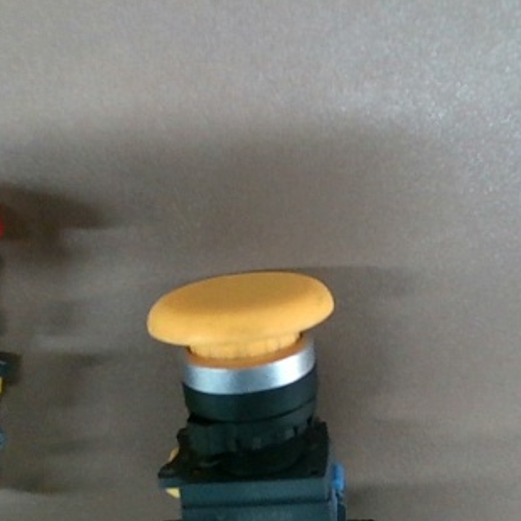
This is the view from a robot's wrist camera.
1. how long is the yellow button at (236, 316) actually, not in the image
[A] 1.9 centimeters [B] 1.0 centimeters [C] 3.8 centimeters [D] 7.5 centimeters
[C] 3.8 centimeters
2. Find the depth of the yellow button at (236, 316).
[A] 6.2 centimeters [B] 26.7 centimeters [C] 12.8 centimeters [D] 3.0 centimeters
[C] 12.8 centimeters
